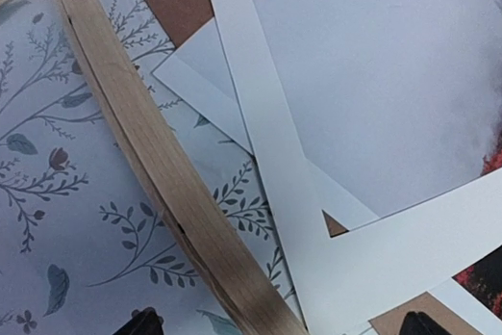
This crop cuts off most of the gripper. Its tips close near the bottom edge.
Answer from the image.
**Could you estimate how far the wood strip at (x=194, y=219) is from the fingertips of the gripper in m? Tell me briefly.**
0.058 metres from the fingertips.

